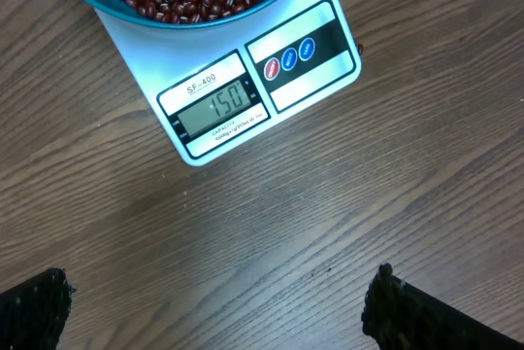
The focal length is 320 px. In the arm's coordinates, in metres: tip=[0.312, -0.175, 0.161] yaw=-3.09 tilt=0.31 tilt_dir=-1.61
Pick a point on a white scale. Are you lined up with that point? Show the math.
White scale: at (253, 87)
Spot straight below the gripper: (217, 186)
Gap right in the picture ≈ 0.027 m
Gap up in the picture ≈ 0.078 m
Picture right, in the arm's axes = (cos(yaw), sin(yaw)) = (cos(-3.09), sin(-3.09)) = (-0.999, -0.052)
Picture up, in the arm's axes = (-sin(yaw), cos(yaw)) = (0.052, -0.999)
Move = gap right × picture right + gap up × picture up = 0.027 × (-0.999, -0.052) + 0.078 × (0.052, -0.999) = (-0.023, -0.079) m
New position = tip + move = (0.312, -0.175) + (-0.023, -0.079) = (0.289, -0.254) m
Length of the move = √((-0.023)² + (-0.079)²) = 0.082 m
Lined up (within 0.02 m)? 0.082 ≥ 0.02, so no
